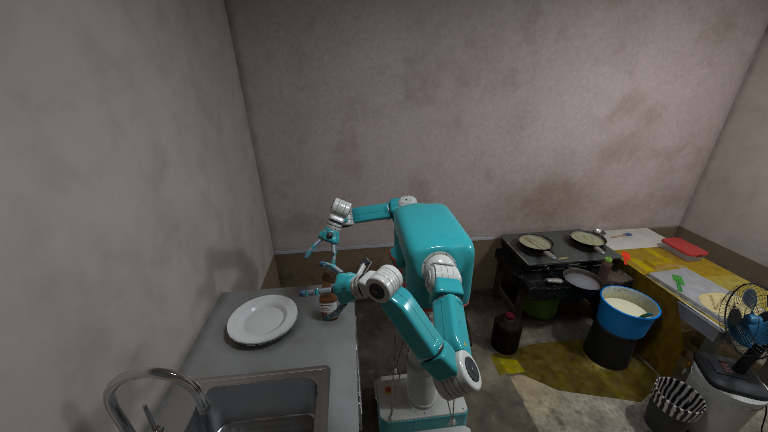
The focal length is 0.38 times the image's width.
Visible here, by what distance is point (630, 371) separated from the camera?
2067mm

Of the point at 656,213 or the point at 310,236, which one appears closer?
the point at 310,236

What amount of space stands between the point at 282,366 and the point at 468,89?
1915mm

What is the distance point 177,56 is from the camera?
1.206m

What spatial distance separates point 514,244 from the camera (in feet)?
7.915

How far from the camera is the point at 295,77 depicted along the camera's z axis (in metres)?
1.917

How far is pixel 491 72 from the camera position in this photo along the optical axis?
2030 millimetres

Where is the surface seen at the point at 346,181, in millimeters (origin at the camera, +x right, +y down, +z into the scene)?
(-271, -249, 2238)

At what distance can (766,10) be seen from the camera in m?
2.054

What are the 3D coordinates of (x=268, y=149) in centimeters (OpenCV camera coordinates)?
(-77.7, -44.7, 208.3)

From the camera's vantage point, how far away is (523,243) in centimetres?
235.2

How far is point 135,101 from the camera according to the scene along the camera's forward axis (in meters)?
0.952

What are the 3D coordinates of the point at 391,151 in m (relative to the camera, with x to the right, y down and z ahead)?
(0.053, -0.454, 2.181)

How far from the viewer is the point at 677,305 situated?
1.889 m

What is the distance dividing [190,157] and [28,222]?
689mm

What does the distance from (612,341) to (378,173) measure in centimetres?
190.9

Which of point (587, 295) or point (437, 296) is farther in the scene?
point (587, 295)

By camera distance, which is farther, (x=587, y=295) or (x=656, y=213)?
(x=656, y=213)

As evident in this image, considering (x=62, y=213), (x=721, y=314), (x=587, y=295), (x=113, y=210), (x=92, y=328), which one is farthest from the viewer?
(x=587, y=295)

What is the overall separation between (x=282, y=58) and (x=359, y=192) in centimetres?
98.2

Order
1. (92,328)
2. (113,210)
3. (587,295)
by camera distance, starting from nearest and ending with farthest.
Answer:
1. (92,328)
2. (113,210)
3. (587,295)

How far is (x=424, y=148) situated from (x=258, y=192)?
3.919ft

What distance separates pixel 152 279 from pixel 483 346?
2.093m
